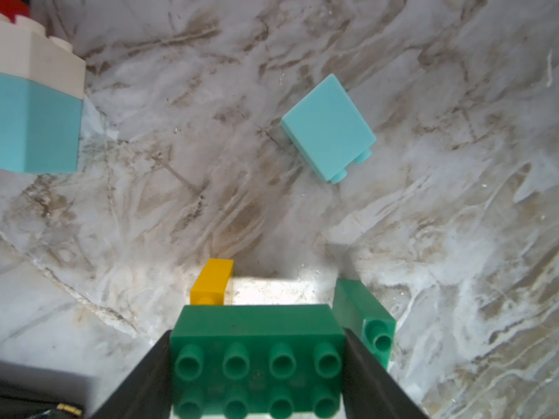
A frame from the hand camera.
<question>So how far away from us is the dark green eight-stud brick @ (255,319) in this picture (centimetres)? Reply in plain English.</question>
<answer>Somewhere near 8.5 centimetres.</answer>
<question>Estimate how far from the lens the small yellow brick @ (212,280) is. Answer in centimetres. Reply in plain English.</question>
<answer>11.4 centimetres or so.</answer>
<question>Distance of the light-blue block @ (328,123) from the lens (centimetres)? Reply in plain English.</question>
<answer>That's 12.0 centimetres.</answer>
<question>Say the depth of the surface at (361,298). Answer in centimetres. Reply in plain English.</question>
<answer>Roughly 13.0 centimetres from the viewpoint.</answer>
